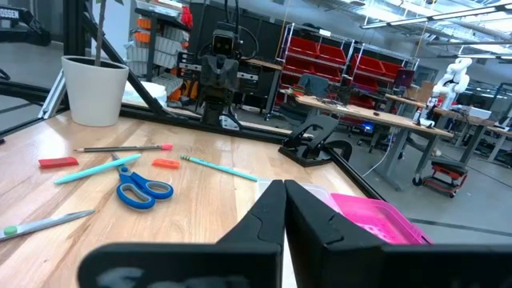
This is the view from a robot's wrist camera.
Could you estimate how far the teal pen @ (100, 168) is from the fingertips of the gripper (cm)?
41.1 centimetres
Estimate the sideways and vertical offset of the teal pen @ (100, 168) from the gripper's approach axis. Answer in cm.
left: 26.8 centimetres and down: 12.7 centimetres
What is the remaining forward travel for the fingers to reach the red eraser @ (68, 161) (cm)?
28.8 centimetres
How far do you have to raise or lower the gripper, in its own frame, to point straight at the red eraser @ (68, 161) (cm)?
down: 11.6 centimetres
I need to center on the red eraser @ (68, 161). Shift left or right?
left
